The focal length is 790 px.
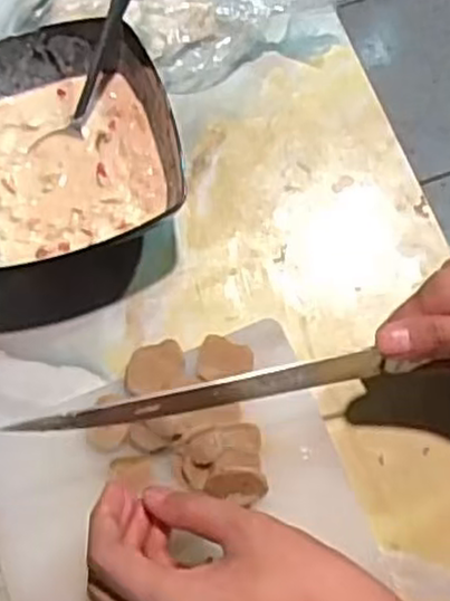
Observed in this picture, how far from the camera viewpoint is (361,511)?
0.446m

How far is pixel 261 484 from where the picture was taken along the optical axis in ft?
1.403

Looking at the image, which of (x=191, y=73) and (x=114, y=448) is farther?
(x=191, y=73)

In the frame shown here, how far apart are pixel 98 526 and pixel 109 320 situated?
0.138 metres

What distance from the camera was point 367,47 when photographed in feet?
5.078

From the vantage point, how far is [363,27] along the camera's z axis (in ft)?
5.152

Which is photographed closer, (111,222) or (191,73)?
(111,222)

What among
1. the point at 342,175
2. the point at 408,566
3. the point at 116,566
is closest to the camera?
the point at 116,566

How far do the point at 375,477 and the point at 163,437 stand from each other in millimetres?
120

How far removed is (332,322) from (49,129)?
20.9cm

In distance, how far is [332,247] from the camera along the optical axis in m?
0.484

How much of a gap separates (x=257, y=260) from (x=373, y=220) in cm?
7.6

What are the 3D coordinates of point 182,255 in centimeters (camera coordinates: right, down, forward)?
(-2.6, -2.9, 48.4)

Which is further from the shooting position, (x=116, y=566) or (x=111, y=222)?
(x=111, y=222)

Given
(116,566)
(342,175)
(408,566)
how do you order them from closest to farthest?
(116,566)
(408,566)
(342,175)

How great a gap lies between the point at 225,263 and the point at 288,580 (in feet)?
0.647

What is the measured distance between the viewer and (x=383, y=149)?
0.494 metres

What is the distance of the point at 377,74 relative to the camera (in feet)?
4.878

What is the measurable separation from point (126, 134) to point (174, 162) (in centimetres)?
4.6

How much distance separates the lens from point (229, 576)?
0.346 m

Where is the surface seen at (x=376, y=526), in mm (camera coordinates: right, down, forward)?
(83, 122, 444)

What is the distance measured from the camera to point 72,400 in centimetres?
46.1

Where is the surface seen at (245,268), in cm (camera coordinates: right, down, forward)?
(1.2, -2.1, 48.2)
